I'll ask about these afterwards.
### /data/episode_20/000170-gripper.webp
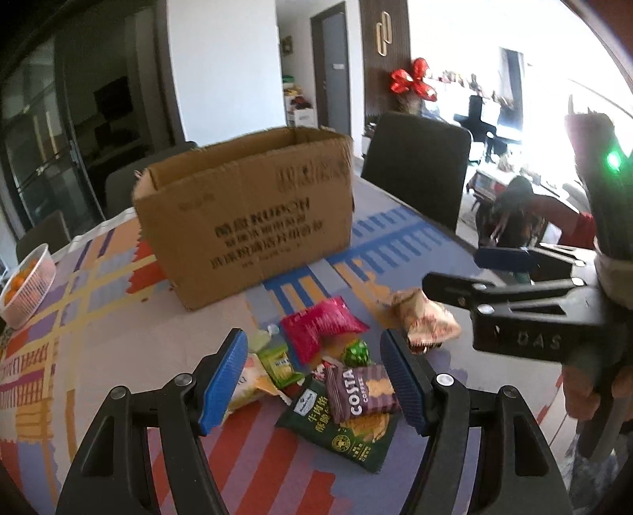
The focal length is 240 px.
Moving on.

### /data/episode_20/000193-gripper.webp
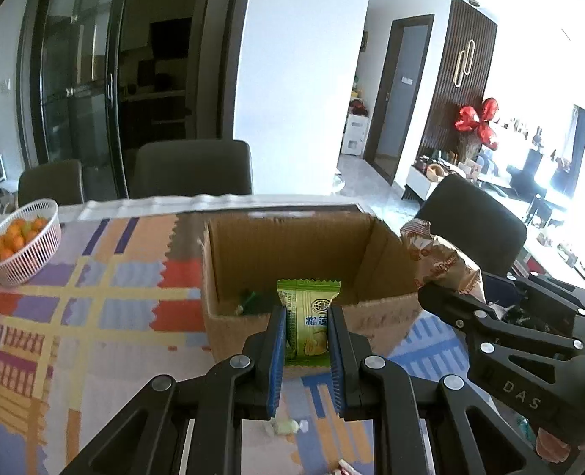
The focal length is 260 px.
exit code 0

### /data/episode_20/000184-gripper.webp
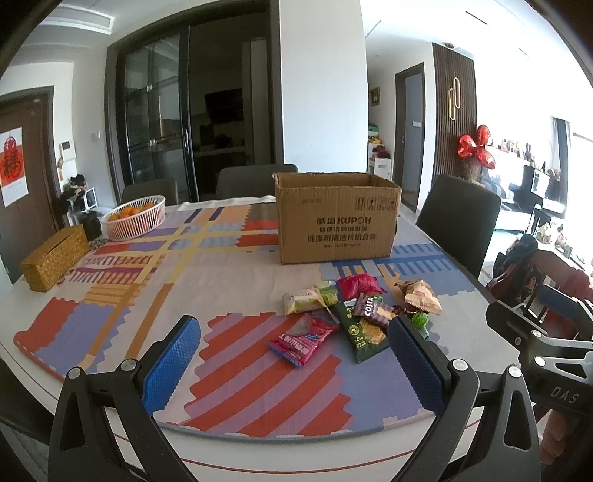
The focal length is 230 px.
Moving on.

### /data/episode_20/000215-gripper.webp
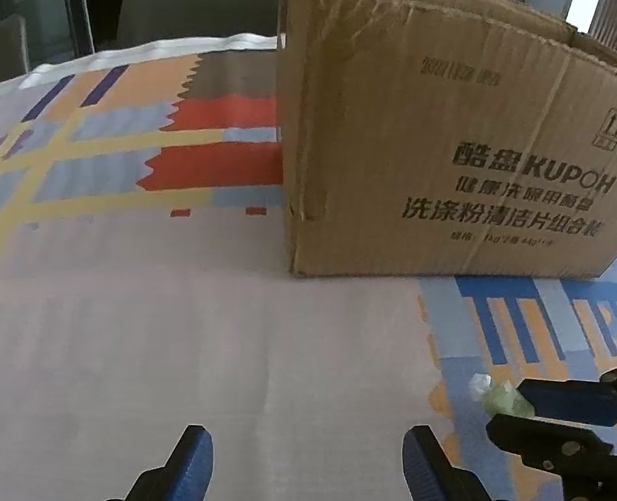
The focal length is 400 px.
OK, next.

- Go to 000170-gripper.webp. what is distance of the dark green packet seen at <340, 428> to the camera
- 15.1 centimetres.
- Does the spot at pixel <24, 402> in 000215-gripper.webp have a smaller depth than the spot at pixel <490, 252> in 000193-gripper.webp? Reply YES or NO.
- YES.
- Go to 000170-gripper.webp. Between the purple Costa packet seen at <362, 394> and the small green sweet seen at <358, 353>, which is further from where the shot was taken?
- The small green sweet.
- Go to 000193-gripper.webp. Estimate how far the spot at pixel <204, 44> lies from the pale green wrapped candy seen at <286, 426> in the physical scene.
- 163.5 centimetres.
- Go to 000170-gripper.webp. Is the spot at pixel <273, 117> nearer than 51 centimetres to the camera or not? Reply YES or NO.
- NO.
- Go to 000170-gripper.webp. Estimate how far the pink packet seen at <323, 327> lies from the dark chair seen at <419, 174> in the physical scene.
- 66.8 centimetres.
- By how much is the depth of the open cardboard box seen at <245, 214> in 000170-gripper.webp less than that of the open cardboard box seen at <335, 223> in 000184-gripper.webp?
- 17.7 centimetres.
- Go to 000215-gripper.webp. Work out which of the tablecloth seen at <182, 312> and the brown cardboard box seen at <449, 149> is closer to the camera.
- The brown cardboard box.
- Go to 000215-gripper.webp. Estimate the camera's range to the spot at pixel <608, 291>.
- 23.9 centimetres.
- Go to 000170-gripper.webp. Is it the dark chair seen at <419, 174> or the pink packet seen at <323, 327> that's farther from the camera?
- The dark chair.
